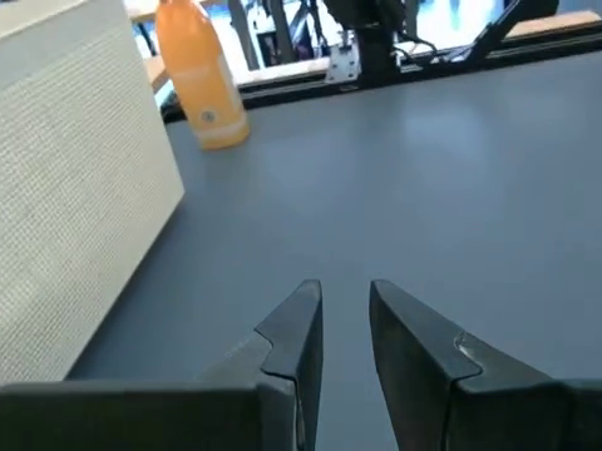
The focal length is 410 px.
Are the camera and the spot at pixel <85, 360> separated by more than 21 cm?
Yep.

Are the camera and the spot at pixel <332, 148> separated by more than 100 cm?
Nope.

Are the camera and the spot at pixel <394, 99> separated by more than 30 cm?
Yep.

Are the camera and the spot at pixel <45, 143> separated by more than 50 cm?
Nope.

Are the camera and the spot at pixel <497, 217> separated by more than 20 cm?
Yep.

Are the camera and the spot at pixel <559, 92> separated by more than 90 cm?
Nope.

